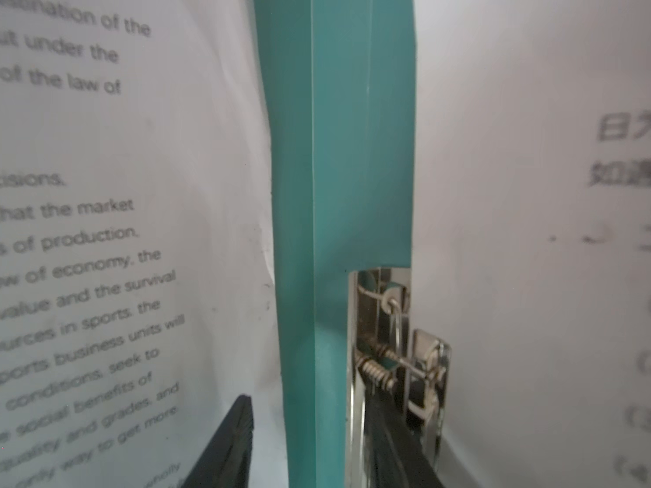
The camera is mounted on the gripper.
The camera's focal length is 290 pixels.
**From the camera, how far is the point at (413,383)?**
Approximately 3.7 in.

**From the camera, how far is the clip located at (399,349)?**
Approximately 3.8 in.

**From the camera, how far is the point at (481,469)?**
Approximately 3.3 in.

